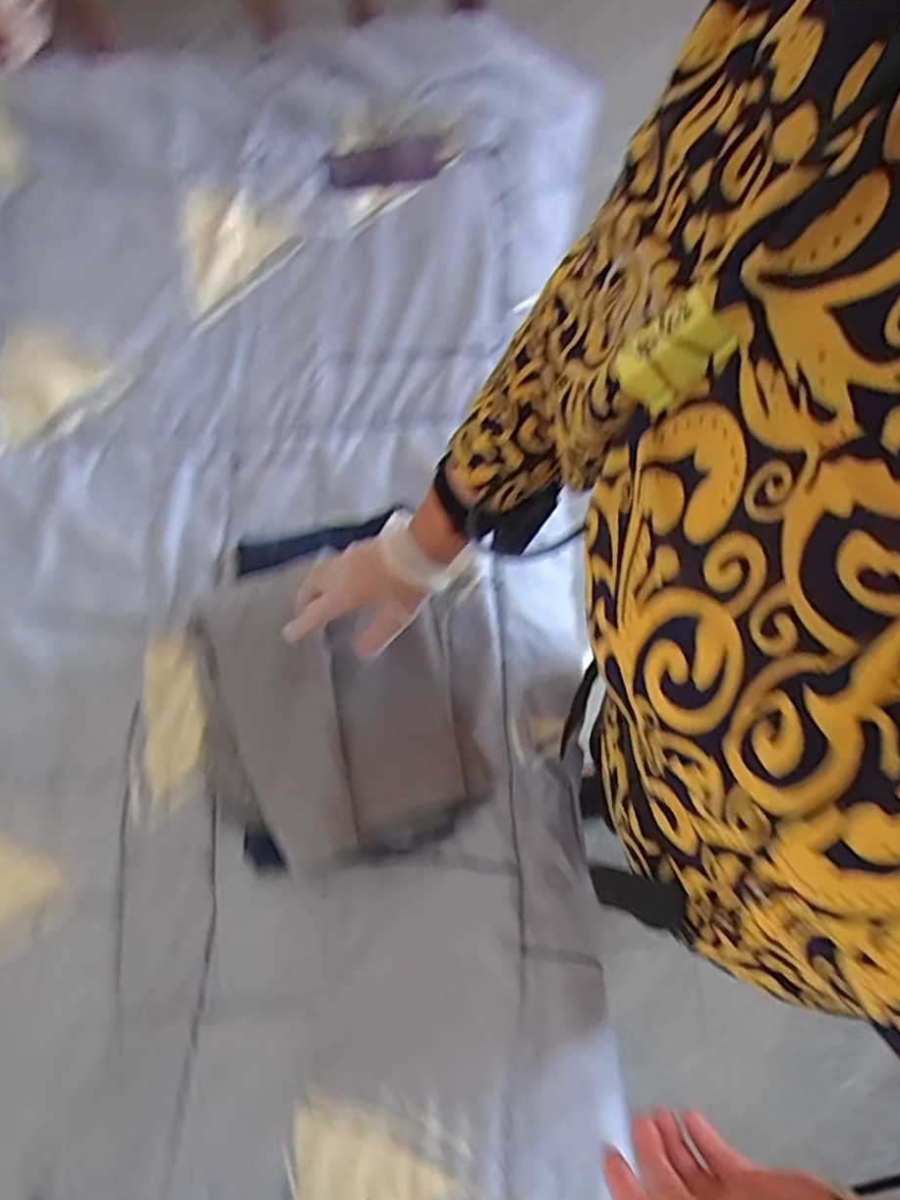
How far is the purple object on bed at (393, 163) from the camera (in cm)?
89.4
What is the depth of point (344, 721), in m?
0.646
